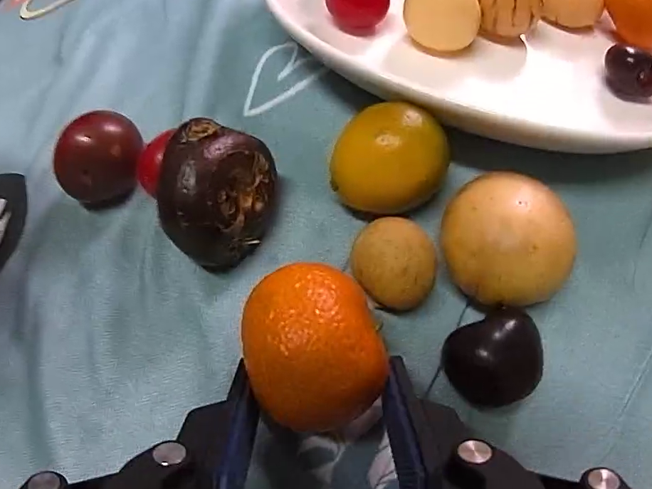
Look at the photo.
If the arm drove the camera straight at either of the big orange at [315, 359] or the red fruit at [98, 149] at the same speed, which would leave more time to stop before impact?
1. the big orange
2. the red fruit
2.
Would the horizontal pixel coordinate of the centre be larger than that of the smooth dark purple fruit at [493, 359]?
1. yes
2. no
2.
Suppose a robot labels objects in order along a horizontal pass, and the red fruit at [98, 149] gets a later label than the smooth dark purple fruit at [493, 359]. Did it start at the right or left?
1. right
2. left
1.
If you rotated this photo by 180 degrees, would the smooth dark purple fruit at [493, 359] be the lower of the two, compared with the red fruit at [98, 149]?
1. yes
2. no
2.
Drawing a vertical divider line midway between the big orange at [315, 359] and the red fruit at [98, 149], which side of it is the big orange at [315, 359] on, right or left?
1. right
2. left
1.
